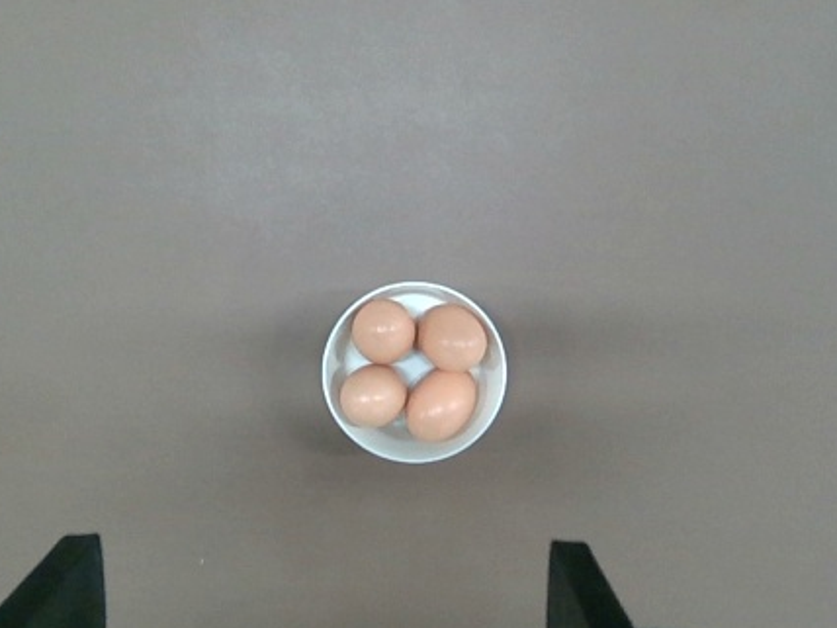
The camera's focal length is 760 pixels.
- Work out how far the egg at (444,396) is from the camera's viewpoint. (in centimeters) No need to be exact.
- 49 cm.
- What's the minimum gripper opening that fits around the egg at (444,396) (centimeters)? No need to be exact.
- 4 cm.
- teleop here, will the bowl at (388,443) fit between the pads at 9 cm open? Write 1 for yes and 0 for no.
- 0
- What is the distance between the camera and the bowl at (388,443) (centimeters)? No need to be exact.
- 50 cm.
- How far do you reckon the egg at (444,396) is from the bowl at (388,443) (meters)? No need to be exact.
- 0.05 m.
